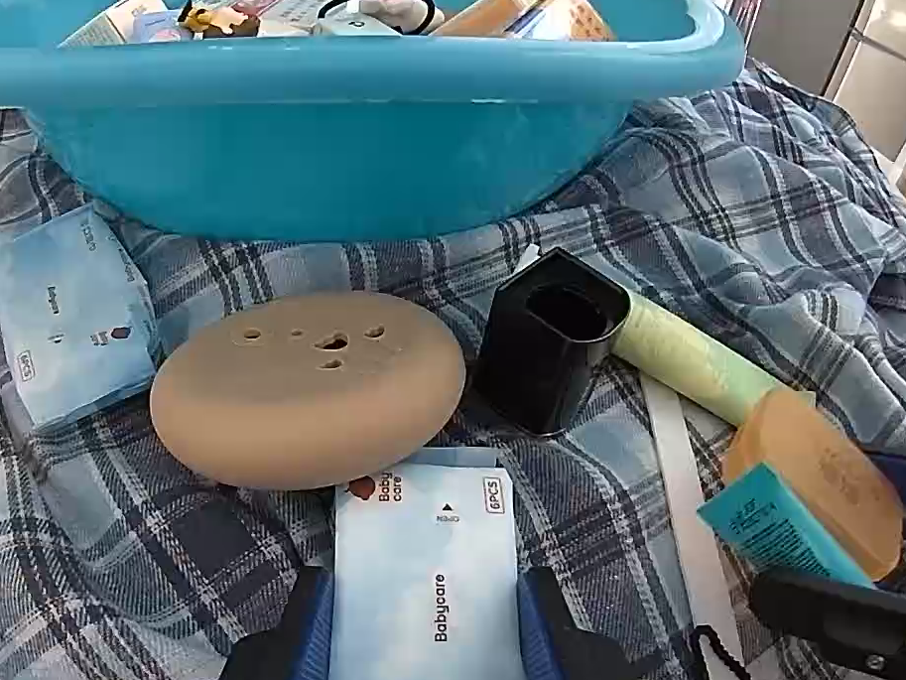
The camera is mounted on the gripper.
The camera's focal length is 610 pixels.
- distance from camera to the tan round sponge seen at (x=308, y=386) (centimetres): 14.3
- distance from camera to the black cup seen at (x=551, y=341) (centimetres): 14.8
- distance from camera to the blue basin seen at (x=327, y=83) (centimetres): 10.7
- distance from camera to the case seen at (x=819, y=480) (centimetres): 13.7
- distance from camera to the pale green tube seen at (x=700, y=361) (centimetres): 18.0
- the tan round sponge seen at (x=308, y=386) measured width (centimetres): 8.1
